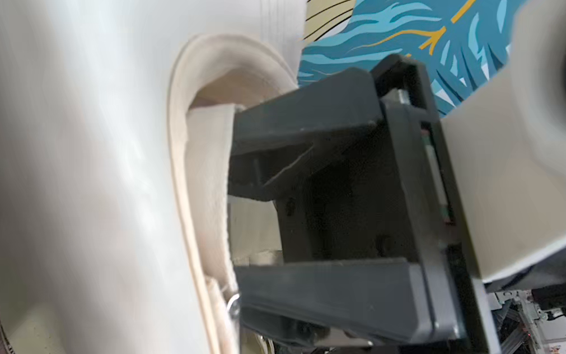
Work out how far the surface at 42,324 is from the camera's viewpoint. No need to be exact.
About 0.21 m

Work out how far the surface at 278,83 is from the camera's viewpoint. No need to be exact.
About 0.13 m

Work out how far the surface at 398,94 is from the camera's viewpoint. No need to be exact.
About 0.14 m

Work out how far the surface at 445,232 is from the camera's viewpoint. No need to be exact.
About 0.12 m

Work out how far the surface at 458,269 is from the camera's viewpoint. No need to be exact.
About 0.12 m

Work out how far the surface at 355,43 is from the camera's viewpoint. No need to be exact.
About 0.60 m

